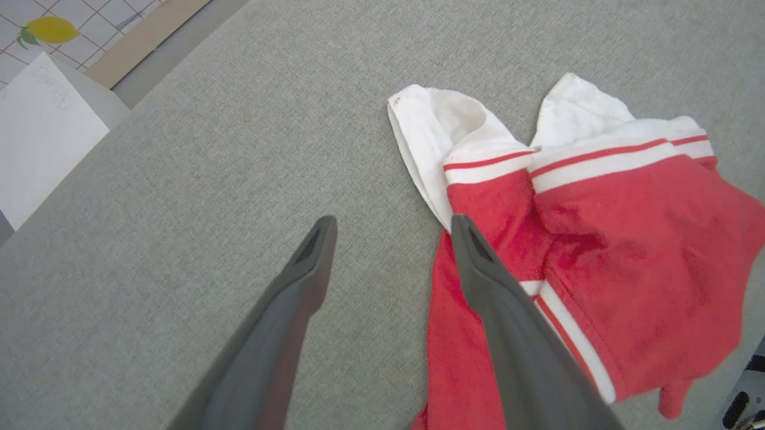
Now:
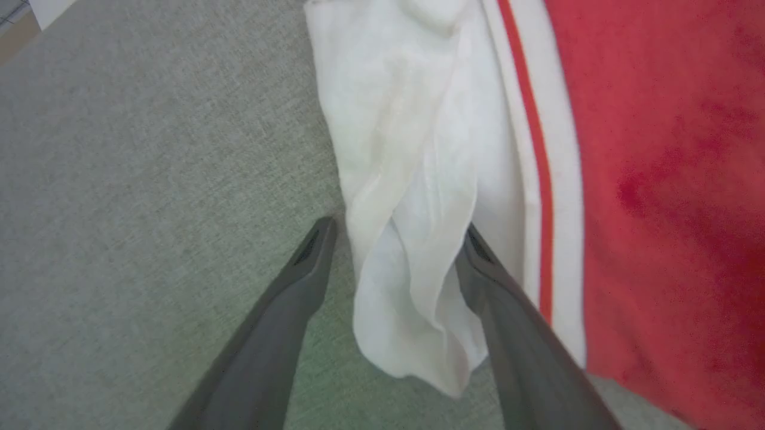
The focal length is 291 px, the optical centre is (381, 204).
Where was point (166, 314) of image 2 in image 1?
[127, 411]
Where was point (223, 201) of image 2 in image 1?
[144, 341]
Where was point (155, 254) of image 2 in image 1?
[114, 380]
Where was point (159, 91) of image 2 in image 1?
[101, 292]
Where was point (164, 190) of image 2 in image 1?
[113, 344]
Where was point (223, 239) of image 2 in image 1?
[148, 361]
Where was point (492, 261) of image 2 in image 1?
on the gripper
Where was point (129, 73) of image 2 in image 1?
[82, 286]
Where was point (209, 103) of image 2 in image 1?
[128, 293]
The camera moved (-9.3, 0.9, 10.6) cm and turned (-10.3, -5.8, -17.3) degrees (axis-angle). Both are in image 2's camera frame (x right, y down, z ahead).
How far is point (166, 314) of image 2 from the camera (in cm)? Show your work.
Match in image 1: (127, 411)
Lens distortion: too large to triangulate
Depth ≈ 9.5 cm
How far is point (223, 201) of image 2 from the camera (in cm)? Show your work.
Match in image 1: (144, 341)
Lens distortion: too large to triangulate
Depth ≈ 9.4 cm
